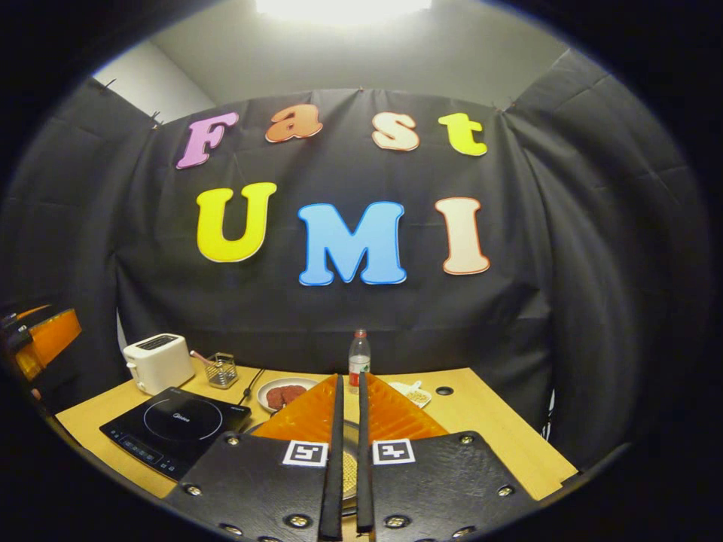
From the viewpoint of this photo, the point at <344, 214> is 79.4 cm away.
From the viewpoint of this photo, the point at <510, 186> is 75.2 cm away.
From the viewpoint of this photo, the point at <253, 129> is 82.0 cm away.
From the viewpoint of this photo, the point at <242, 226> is 79.1 cm away.
